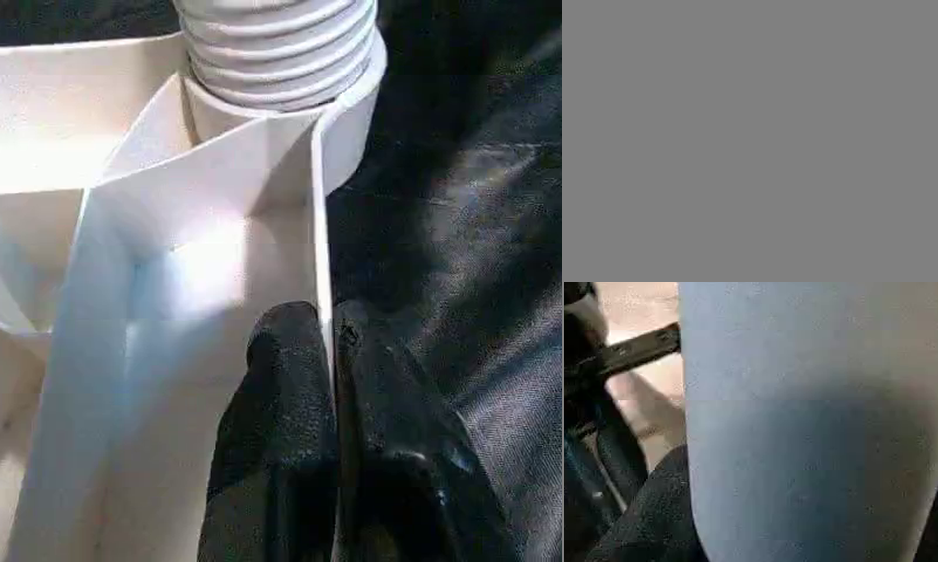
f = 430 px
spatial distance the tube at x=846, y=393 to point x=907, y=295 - 1.2 centimeters
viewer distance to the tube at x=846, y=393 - 5.0 centimeters
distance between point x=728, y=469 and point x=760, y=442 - 0.7 centimeters
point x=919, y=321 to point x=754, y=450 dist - 2.4 centimeters
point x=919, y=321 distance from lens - 4.7 centimeters
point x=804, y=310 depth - 4.7 centimeters
